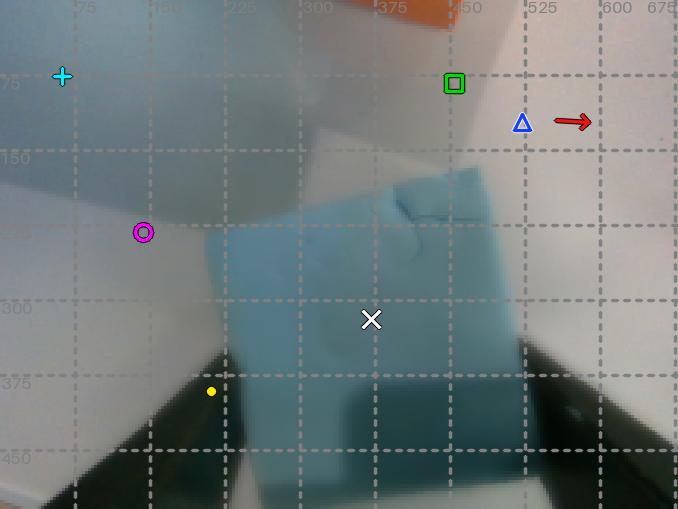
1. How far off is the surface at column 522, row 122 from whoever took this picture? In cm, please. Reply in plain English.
The depth at the surface at column 522, row 122 is 14.6 cm.
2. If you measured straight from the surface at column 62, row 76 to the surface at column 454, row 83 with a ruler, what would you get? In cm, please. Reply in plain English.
Measured point to point, the surface at column 62, row 76 and the surface at column 454, row 83 are 14.8 cm apart.
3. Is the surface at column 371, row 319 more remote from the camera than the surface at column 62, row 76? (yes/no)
no
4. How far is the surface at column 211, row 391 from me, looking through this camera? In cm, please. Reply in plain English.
The distance between the lens and the surface at column 211, row 391 is 7.6 cm.
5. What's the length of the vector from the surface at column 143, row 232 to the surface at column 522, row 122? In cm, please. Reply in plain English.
The surface at column 143, row 232 and the surface at column 522, row 122 sit about 14.5 cm from each other.
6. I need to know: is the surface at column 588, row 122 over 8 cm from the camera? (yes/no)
yes
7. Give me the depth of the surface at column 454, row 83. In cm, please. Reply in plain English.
The distance between the lens and the surface at column 454, row 83 is 14.7 cm.
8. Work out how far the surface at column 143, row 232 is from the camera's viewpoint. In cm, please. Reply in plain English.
The image puts the surface at column 143, row 232 at a depth of 16.3 cm.
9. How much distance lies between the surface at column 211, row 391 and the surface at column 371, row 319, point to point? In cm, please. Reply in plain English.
The surface at column 211, row 391 and the surface at column 371, row 319 sit about 3.4 cm from each other.
